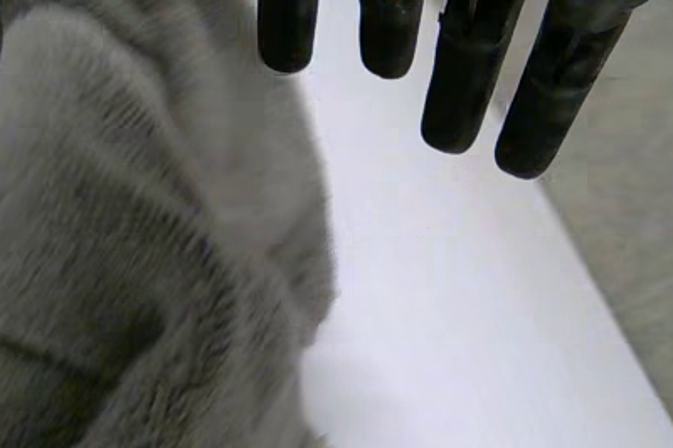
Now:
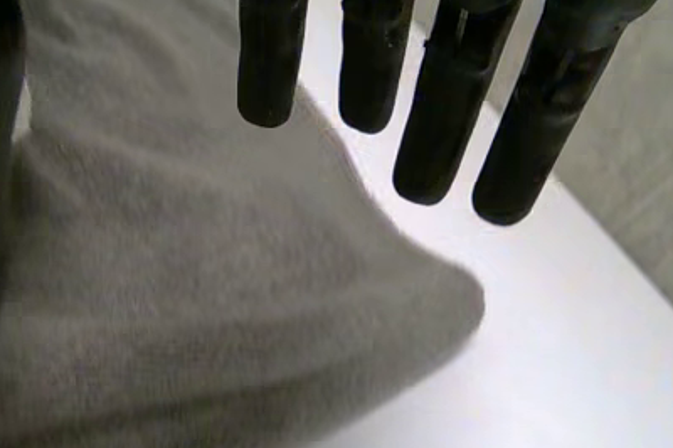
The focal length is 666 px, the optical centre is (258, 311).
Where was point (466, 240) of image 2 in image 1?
[481, 280]
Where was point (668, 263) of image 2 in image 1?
[663, 353]
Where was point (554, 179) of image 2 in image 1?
[571, 246]
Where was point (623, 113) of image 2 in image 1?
[653, 198]
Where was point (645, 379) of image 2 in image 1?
out of view
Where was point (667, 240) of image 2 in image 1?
[667, 330]
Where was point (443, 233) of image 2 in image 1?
[461, 268]
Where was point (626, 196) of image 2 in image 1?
[637, 279]
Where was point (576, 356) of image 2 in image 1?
[562, 419]
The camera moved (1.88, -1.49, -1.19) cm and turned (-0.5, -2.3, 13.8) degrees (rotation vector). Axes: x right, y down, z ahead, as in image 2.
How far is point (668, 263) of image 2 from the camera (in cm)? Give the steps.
Same point in image 1: (663, 353)
Lens distortion: small
With the camera's turn undone = (663, 353) rotated by (0.5, 2.3, -13.8) degrees = (698, 245)
Parallax in x = 698 - 668 = 30 px
Pixels from centre = 698 - 258 = 440 px
Depth = (focal length * move right - pixels from centre * move ahead) / parallax = (666 * 1.88 - 440 * (-1.19)) / 30 = (1252.08 - (-523.6)) / 30 = 1775.68 / 30 = 59.2 cm
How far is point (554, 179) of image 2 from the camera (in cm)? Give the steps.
Same point in image 1: (571, 246)
Lens distortion: small
With the camera's turn undone = (571, 246) rotated by (0.5, 2.3, -13.8) degrees = (579, 161)
Parallax in x = 579 - 554 = 25 px
Pixels from centre = 579 - 258 = 321 px
Depth = (focal length * move right - pixels from centre * move ahead) / parallax = (666 * 1.88 - 321 * (-1.19)) / 25 = (1252.08 - (-381.99)) / 25 = 1634.07 / 25 = 65.4 cm
